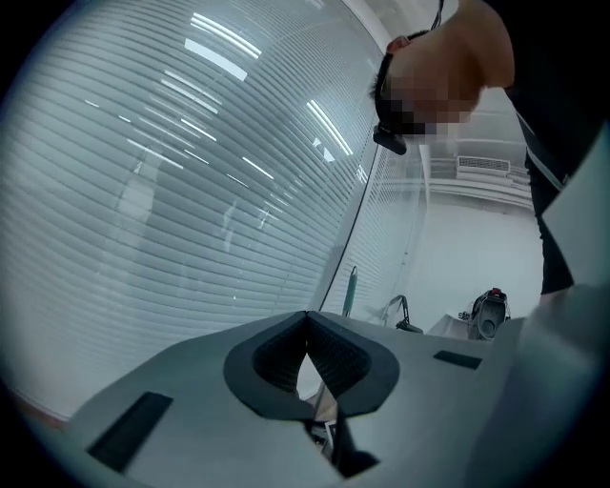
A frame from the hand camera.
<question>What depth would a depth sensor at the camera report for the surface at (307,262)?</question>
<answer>Roughly 38.4 centimetres.</answer>
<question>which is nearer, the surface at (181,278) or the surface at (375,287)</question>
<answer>Going with the surface at (181,278).</answer>
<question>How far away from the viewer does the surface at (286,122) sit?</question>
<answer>It's about 25.6 centimetres away.</answer>
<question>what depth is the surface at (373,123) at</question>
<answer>47.1 centimetres or so.</answer>
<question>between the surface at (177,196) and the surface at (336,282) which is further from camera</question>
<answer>The surface at (336,282) is the farther one.</answer>
